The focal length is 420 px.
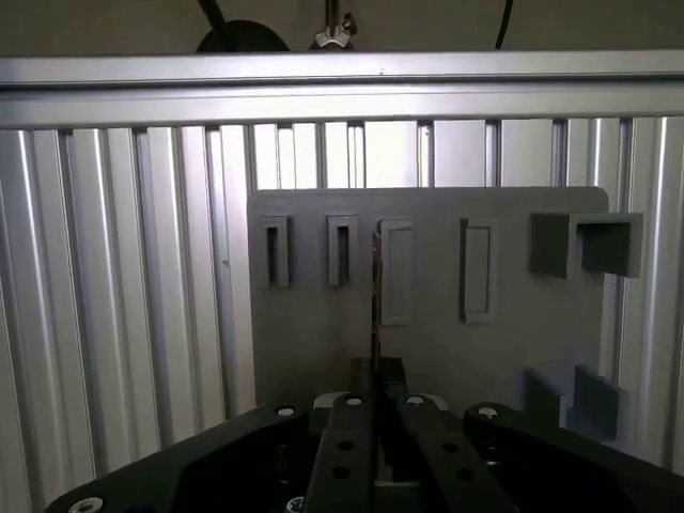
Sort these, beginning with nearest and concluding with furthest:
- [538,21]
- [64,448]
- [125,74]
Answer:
[125,74], [64,448], [538,21]

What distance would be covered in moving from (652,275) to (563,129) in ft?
0.343

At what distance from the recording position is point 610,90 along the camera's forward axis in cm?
24.0

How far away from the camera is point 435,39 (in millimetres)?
989

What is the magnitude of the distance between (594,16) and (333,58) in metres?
1.112

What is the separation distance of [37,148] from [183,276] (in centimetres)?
10.4

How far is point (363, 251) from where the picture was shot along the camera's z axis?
0.232m

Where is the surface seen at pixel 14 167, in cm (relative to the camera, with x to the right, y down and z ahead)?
(-17.9, -5.1, 22.8)

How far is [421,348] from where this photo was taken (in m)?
0.243

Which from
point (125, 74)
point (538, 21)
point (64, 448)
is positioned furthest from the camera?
point (538, 21)

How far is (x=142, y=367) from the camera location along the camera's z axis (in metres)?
0.245

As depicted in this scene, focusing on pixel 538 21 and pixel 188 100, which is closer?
pixel 188 100

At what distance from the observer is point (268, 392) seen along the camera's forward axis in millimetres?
241

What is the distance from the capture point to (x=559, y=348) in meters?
0.248

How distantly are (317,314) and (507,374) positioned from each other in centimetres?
11.8

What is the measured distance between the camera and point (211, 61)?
0.740ft

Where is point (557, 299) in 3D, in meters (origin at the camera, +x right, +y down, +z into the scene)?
(0.125, 0.023, 0.245)

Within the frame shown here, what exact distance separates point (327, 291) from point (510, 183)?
0.398 feet

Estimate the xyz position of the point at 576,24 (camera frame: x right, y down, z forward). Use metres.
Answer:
(0.570, -0.577, 1.017)

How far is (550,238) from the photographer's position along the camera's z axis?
21.7 centimetres

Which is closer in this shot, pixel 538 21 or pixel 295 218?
pixel 295 218

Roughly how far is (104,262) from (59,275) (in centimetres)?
2.6
